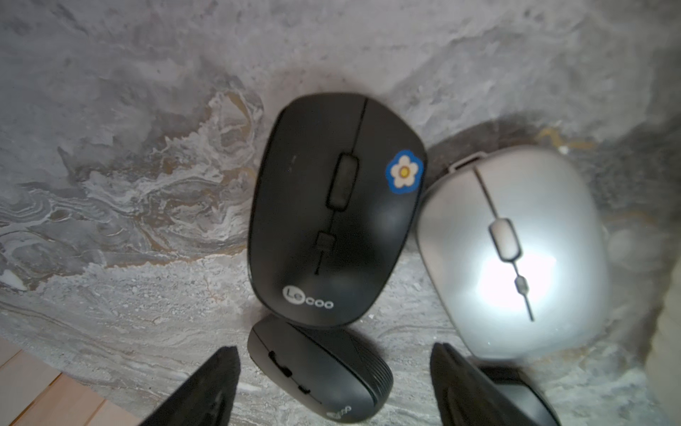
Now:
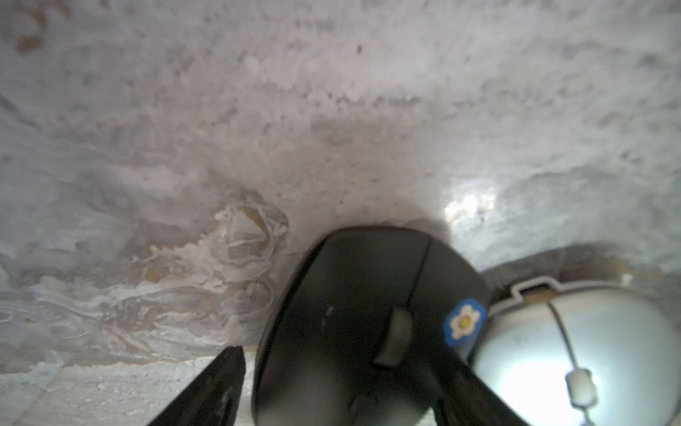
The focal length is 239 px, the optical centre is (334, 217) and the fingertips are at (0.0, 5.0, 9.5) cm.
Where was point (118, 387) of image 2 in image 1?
[148, 290]
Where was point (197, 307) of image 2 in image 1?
[202, 199]
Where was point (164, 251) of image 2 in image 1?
[174, 141]
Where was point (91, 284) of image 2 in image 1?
[124, 178]
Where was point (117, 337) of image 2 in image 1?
[145, 234]
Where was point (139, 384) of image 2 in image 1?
[163, 287]
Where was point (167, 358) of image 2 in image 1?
[183, 257]
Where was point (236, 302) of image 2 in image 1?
[231, 192]
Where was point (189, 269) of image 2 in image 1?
[194, 158]
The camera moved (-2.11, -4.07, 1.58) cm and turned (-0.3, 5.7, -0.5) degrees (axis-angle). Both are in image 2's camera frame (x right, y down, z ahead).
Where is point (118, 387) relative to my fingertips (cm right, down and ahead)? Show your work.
In image 1: (148, 290)
Lens distortion: small
Without the rotation = (148, 290) rotated by (0.3, -5.7, 0.5) degrees = (106, 293)
Shift in y = 293 − 387 = -94 px
Pixels from centre = 293 − 217 = 76 px
Depth = (focal length × move down − pixels from centre × move ahead) ÷ shift = (239 × (-4.07) − 76 × 1.58) ÷ (-94) = (-972.73 − 120.08) ÷ (-94) = -1092.81 ÷ (-94) = 11.6 cm
Right of the camera ≈ -10.5 cm
Down from the camera ≈ 7.7 cm
From the fingertips = (right, down, depth) − fingertips = (-10.5, 7.7, 11.6) − (0.0, 5.0, 9.5) = (-10.5, 2.7, 2.1) cm
Is that point where the fingertips would close? no
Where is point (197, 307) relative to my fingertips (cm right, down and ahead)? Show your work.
In image 1: (202, 199)
Lens distortion: small
Without the rotation = (202, 199) rotated by (0.3, -5.7, 0.5) degrees = (169, 195)
Shift in y = 195 − 307 = -112 px
Pixels from centre = 195 − 217 = -22 px
Depth = (focal length × move down − pixels from centre × move ahead) ÷ shift = (239 × (-4.07) − (-22) × 1.58) ÷ (-112) = (-972.73 − (-34.76)) ÷ (-112) = -937.97 ÷ (-112) = 8.4 cm
Right of the camera ≈ -4.8 cm
Down from the camera ≈ 3.0 cm
From the fingertips = (right, down, depth) − fingertips = (-4.8, 3.0, 8.4) − (0.0, 5.0, 9.5) = (-4.8, -2.0, -1.1) cm
Is that point where the fingertips would close? no
